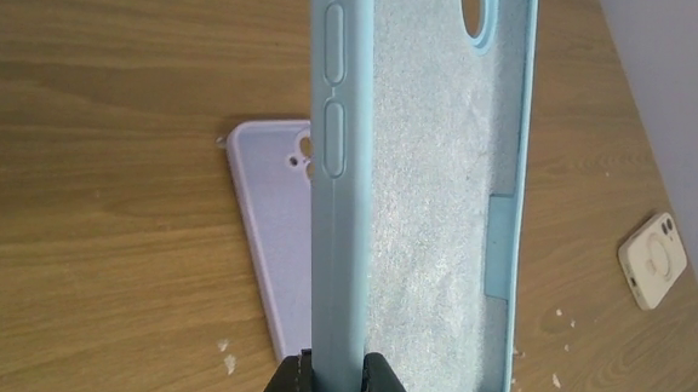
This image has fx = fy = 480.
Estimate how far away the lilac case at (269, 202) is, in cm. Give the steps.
True size ≈ 12.2 cm
Edge pixels: (269, 121), (269, 324)
Size in the image = 324 − 121 = 203 px
Depth = focal length × true size ÷ size in the image = 480 × 12.2 ÷ 203 = 28.8 cm
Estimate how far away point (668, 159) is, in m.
0.693
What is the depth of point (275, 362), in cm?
26.4
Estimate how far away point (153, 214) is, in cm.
24.6
